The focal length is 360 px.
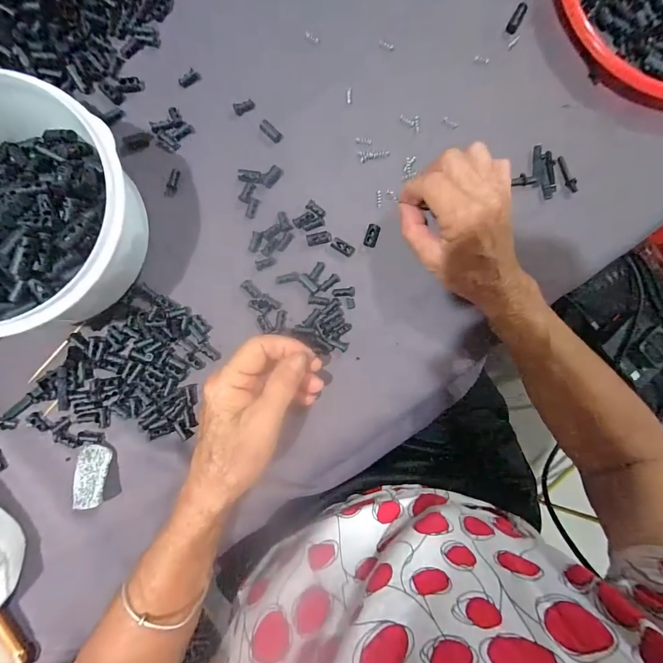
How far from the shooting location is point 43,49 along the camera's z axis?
27.5 cm

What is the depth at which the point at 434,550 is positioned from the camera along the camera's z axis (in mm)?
258

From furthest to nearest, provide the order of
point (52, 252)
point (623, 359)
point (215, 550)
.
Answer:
point (623, 359)
point (215, 550)
point (52, 252)

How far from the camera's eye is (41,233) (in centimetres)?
22.7

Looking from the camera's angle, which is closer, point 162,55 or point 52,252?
point 52,252

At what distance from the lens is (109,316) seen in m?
0.286

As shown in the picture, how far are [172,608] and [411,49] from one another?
0.471 m

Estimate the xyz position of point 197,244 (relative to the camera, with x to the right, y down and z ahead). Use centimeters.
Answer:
(-11.1, -7.3, 29.7)

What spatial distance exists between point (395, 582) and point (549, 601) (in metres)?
0.091

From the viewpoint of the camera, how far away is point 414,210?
0.287 m

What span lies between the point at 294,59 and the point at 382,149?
107 mm

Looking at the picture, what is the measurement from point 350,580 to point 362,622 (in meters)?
0.049

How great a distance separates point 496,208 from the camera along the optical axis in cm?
24.0

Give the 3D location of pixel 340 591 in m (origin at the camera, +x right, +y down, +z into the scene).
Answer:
(0.006, 0.193, 0.266)

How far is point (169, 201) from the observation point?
0.963ft

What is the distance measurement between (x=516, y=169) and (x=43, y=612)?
0.531 m

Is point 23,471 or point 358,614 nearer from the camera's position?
point 358,614

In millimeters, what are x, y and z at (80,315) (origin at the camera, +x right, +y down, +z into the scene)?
(-192, -13, 275)

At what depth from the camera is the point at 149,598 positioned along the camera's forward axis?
0.232 m

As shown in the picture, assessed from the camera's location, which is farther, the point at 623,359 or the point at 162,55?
the point at 623,359

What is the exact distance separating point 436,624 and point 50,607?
29.0 cm

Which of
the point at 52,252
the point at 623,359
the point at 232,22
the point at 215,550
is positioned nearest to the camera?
the point at 52,252

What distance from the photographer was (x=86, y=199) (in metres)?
0.245
